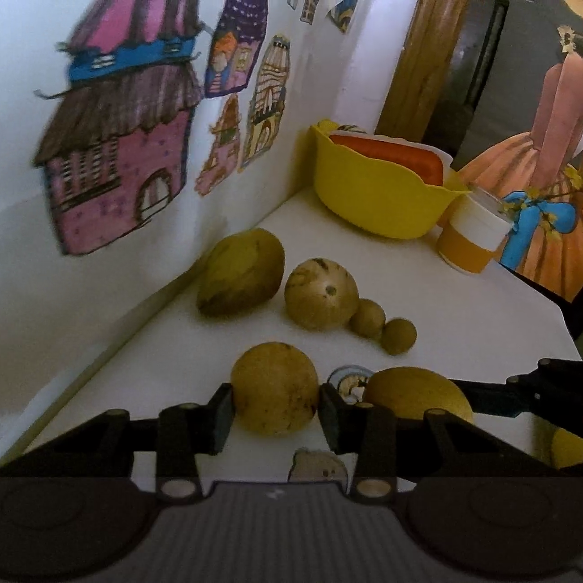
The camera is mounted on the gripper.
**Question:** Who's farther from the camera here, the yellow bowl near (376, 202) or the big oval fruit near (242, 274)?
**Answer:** yellow bowl

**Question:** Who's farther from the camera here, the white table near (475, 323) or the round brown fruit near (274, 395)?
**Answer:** white table

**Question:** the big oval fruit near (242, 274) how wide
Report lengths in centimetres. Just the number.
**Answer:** 6.1

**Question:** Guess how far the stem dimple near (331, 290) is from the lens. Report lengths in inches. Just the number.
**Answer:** 8.5

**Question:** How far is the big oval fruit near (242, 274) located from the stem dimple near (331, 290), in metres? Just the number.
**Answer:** 0.059

